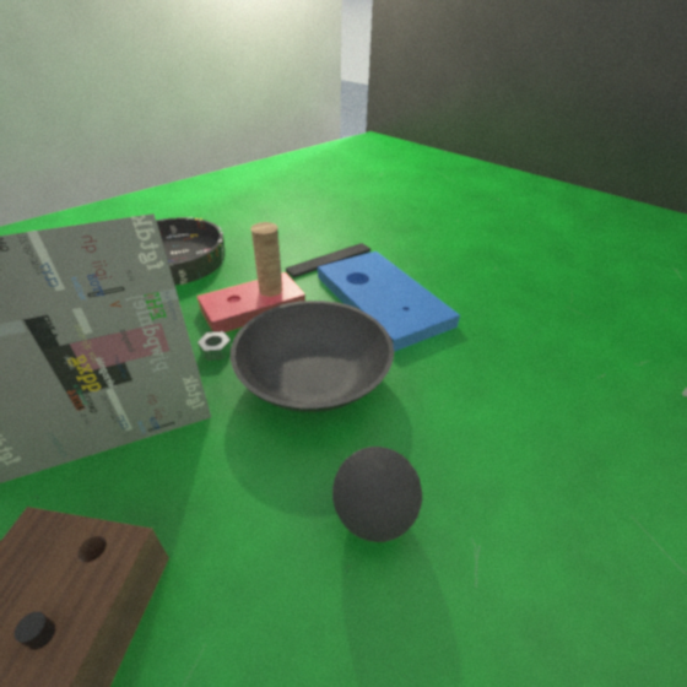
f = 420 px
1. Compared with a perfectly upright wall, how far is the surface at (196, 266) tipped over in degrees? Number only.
4
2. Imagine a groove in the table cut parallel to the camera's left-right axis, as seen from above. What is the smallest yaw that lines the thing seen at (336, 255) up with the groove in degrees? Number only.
36
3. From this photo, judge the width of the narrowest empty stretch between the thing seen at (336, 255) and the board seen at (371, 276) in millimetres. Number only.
11
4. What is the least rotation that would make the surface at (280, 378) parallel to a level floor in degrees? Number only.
2
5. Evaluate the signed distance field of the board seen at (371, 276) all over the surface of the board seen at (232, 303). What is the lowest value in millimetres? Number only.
30
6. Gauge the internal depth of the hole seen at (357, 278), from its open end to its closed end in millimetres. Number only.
9
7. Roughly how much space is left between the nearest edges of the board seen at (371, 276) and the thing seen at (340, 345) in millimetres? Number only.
15
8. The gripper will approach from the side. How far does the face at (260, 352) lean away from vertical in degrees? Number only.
47
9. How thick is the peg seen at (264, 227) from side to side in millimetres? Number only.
20
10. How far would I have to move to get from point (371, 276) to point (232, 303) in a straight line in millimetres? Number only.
122
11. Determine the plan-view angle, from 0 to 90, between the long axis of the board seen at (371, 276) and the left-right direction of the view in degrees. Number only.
60
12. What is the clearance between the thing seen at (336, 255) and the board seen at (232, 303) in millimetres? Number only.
12
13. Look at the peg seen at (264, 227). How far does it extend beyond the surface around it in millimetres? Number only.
55
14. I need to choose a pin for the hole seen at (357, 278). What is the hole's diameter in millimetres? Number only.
21
